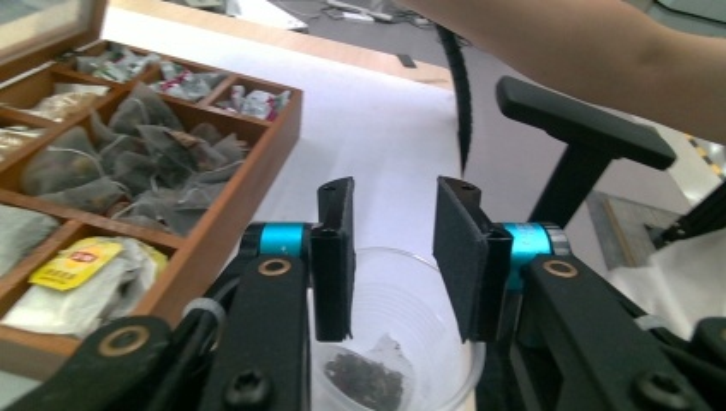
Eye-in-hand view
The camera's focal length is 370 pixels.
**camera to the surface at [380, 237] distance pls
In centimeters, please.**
29.7 centimeters

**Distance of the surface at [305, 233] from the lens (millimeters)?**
88 millimeters

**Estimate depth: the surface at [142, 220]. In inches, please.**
8.1 inches

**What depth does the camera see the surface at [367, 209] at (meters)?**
0.316 meters

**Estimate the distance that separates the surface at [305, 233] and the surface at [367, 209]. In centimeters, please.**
22.9 centimeters

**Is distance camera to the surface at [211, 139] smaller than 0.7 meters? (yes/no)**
yes

